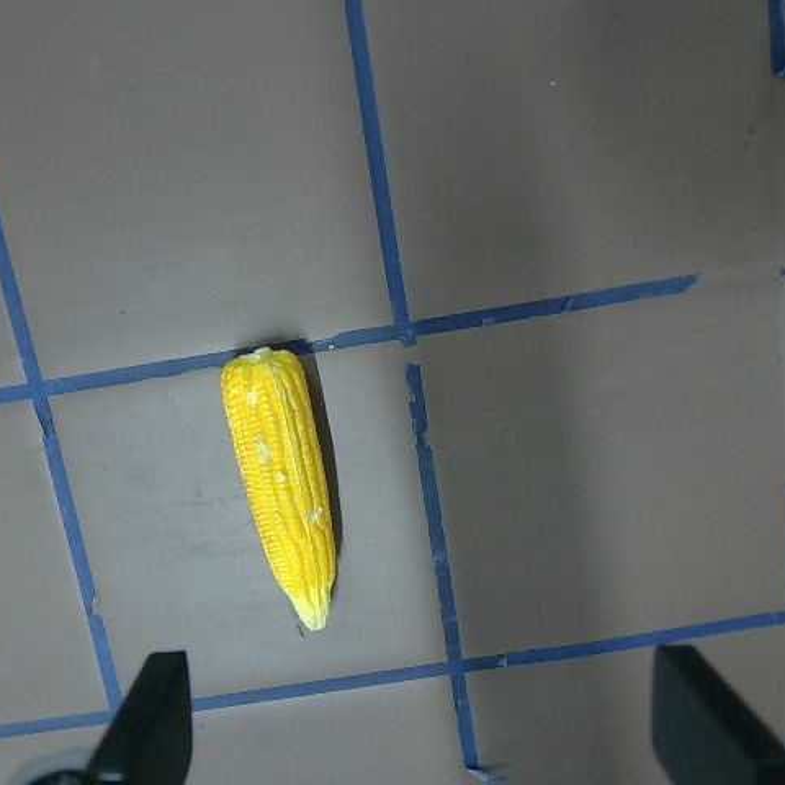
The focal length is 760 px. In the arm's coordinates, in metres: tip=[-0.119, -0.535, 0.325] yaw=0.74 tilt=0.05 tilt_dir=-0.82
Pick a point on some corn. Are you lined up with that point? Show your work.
Corn: pixel (262, 383)
Going straight down, the gripper lands at: (378, 401)
Offset right in the picture ≈ -0.069 m
Offset up in the picture ≈ 0.018 m
Picture right, in the arm's axes = (cos(yaw), sin(yaw)) = (cos(0.74), sin(0.74)) = (0.738, 0.674)
Picture up, in the arm's axes = (-sin(yaw), cos(yaw)) = (-0.674, 0.738)
Move = offset right × picture right + offset up × picture up = -0.069 × (0.738, 0.674) + 0.018 × (-0.674, 0.738) = (-0.063, -0.033) m
Target = tip + move = (-0.119, -0.535) + (-0.063, -0.033) = (-0.182, -0.568) m
Distance to move = √((-0.063)² + (-0.033)²) = 0.071 m
Lined up (within 0.02 m)? 0.071 ≥ 0.02, so no
